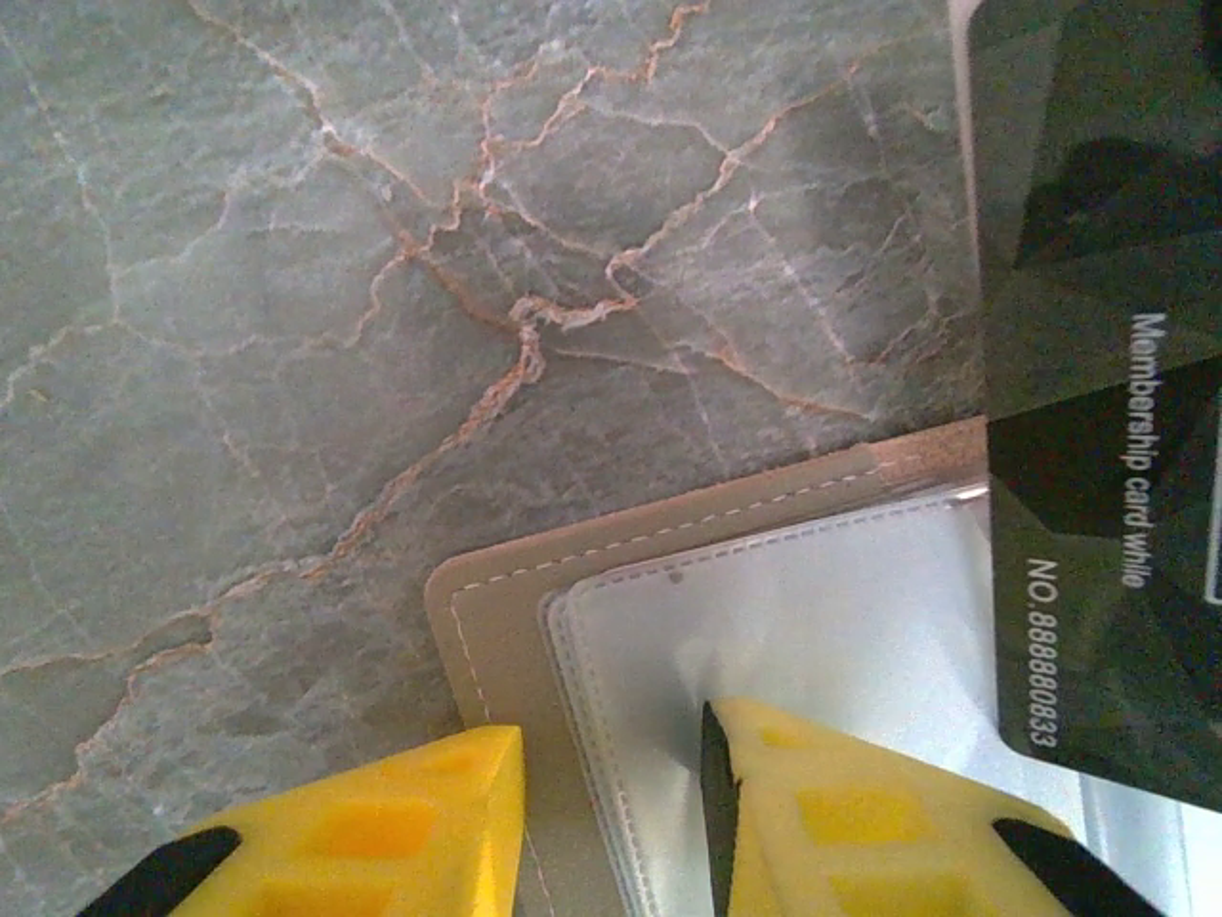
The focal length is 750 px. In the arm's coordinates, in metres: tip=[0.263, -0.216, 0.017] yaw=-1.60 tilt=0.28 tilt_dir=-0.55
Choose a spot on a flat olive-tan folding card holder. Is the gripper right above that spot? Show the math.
Flat olive-tan folding card holder: pixel (487, 621)
Where the gripper would land: (606, 720)
Offset right in the picture ≈ -0.014 m
Offset up in the picture ≈ 0.015 m
Picture right, in the arm's axes = (cos(yaw), sin(yaw)) = (cos(-1.60), sin(-1.60)) = (-0.029, -1.000)
Picture up, in the arm's axes = (-sin(yaw), cos(yaw)) = (1.000, -0.029)
Move = offset right * picture right + offset up * picture up = -0.014 * (-0.029, -1.000) + 0.015 * (1.000, -0.029) = (0.015, 0.014) m
Goal = tip + move = (0.263, -0.216) + (0.015, 0.014) = (0.278, -0.202) m
Length of the move = sqrt(0.015^2 + 0.014^2) = 0.021 m
Lined up (within 0.02 m)? 0.021 >= 0.02, so no
